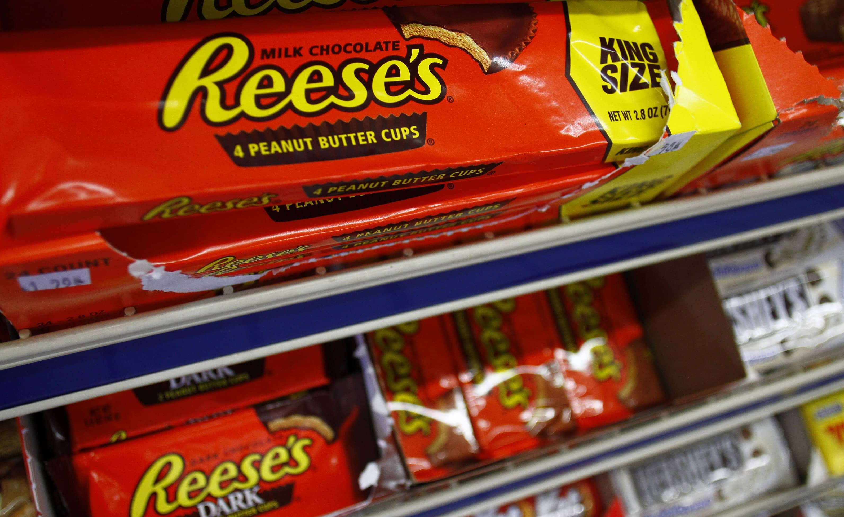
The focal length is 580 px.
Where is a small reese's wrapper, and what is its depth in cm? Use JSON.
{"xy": [240, 462], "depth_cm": 25.8}
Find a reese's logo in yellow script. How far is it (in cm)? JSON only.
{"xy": [302, 100], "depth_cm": 17.3}
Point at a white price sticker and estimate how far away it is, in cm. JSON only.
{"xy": [56, 280], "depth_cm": 16.1}
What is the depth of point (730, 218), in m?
0.28
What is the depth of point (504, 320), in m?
0.33
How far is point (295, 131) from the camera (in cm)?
17.1
